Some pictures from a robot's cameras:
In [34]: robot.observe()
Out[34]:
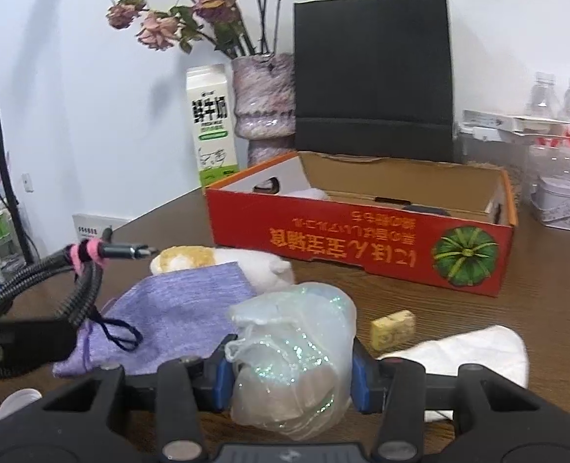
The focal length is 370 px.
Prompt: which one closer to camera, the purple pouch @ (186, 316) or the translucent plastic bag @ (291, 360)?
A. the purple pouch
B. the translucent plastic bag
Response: B

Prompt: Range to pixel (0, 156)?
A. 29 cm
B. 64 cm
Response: B

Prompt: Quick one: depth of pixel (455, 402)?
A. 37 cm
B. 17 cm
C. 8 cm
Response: C

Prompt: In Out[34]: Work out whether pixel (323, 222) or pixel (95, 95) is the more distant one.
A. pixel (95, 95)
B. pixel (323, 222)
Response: A

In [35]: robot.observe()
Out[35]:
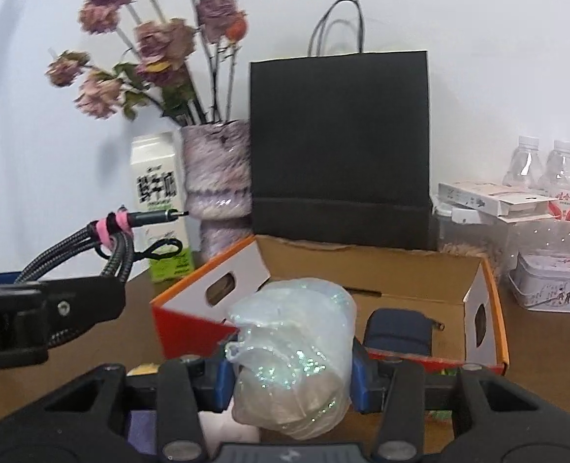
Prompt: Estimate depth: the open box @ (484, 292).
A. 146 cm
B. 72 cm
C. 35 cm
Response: C

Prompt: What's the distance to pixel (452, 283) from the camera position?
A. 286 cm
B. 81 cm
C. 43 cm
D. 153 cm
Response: C

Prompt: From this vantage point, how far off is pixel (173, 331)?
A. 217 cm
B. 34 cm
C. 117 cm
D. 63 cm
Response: B

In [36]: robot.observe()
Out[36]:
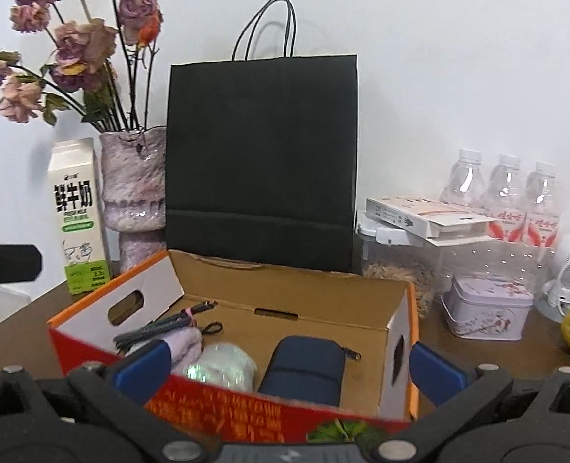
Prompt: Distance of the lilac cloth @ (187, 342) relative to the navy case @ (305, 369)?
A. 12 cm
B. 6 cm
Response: A

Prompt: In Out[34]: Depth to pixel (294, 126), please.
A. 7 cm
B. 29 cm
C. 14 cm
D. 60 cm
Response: D

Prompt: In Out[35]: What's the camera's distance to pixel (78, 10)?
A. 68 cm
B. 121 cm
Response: A

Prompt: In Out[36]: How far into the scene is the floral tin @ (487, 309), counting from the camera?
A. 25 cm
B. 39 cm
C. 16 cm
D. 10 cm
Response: B

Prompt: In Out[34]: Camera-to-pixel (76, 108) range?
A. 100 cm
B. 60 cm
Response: A

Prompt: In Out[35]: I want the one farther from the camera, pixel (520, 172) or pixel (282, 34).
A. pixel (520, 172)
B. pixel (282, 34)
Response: B

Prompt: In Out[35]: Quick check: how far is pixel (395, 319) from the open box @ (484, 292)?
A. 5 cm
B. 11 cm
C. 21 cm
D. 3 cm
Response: B

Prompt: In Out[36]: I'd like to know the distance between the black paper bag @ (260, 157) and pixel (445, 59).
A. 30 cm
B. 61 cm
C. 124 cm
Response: A

